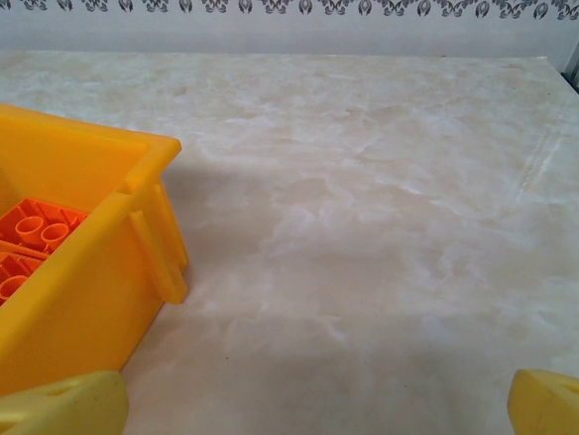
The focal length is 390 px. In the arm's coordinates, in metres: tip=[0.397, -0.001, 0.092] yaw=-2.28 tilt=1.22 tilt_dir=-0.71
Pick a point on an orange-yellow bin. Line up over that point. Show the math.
Orange-yellow bin: at (79, 288)
Spot straight below the gripper: below the image
Gap right in the image ≈ -0.079 m
Gap up in the image ≈ 0.039 m
Image right, in the arm's axes = (cos(yaw), sin(yaw)) = (cos(-2.28), sin(-2.28)) = (-0.651, -0.759)
Image up, in the arm's axes = (-sin(yaw), cos(yaw)) = (0.759, -0.651)
Move = gap right * image right + gap up * image up = -0.079 * (-0.651, -0.759) + 0.039 * (0.759, -0.651) = (0.081, 0.035) m
New position = tip + move = (0.397, -0.001) + (0.081, 0.035) = (0.478, 0.034) m
Distance to move = sqrt(0.081^2 + 0.035^2) = 0.088 m
Already lined up (within 0.02 m)? 0.088 >= 0.02, so no
